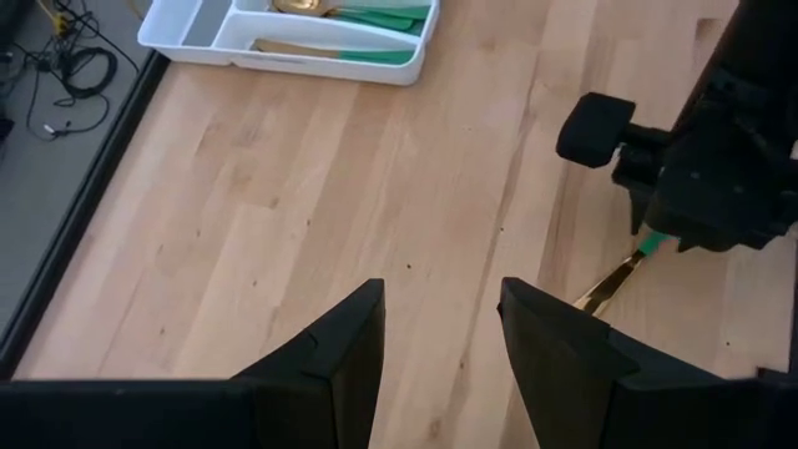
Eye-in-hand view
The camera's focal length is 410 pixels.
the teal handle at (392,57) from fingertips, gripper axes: 2.3cm to the left, 8.2cm up, 39.4cm forward.
